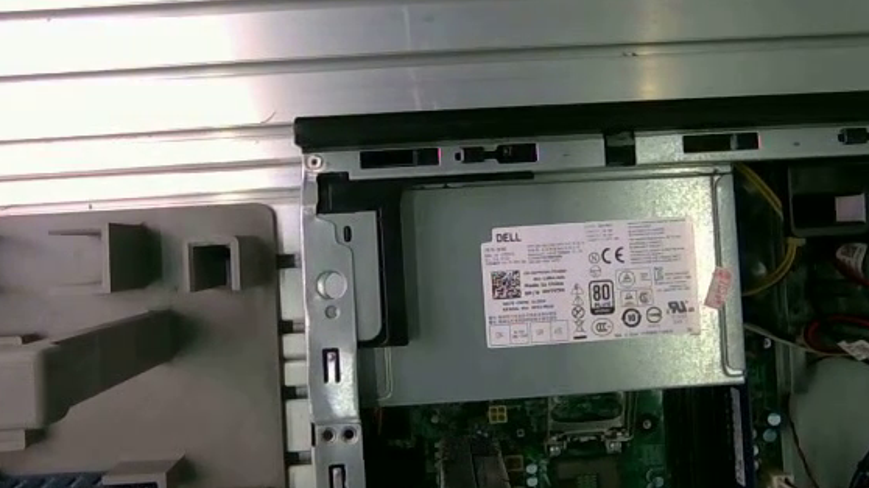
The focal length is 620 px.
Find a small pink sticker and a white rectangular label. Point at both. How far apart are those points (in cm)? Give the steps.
Small pink sticker: at (720, 287), depth ≈ 22.1 cm
White rectangular label: at (592, 281), depth ≈ 22.0 cm
Offset across the image ≈ 4.7 cm
Depth offset = 22.1 − 22.0 = 0.1 cm
Distance = √(offset across the image² + depth offset²) = √(4.7² + 0.1²) = 4.7 cm
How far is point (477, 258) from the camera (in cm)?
21.9
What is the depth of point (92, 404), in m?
0.363
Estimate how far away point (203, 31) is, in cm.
37.8
